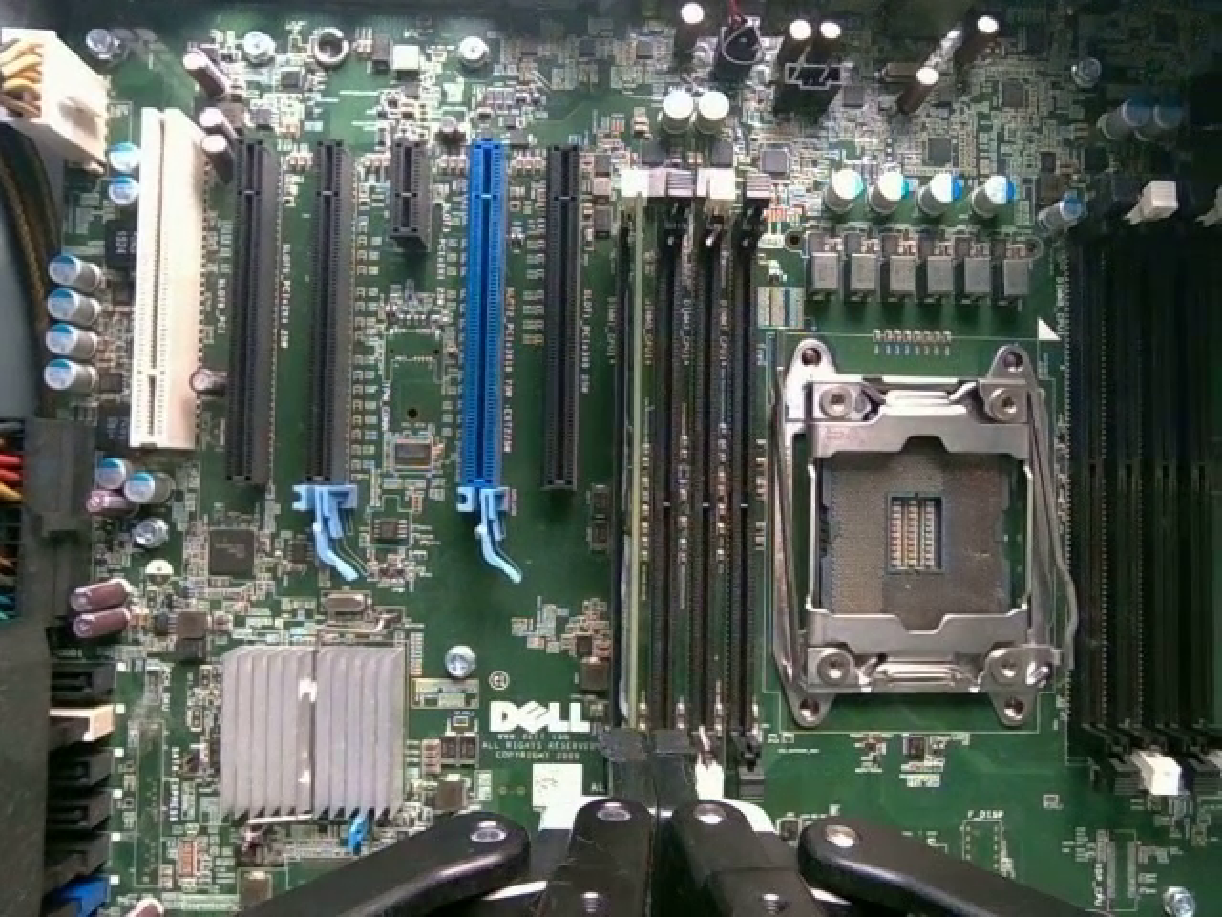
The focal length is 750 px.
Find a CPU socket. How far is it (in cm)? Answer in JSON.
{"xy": [913, 497], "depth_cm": 20.3}
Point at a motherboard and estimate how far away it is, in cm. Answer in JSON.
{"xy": [558, 381], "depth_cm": 20.0}
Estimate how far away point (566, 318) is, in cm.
20.0
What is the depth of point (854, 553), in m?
0.202
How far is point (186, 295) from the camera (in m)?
0.196
